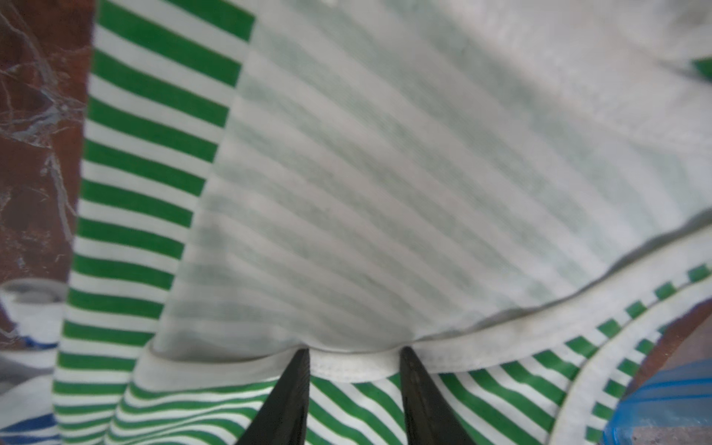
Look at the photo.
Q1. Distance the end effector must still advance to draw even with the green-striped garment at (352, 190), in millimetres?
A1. 14

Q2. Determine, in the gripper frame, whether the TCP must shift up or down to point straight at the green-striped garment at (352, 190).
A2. up

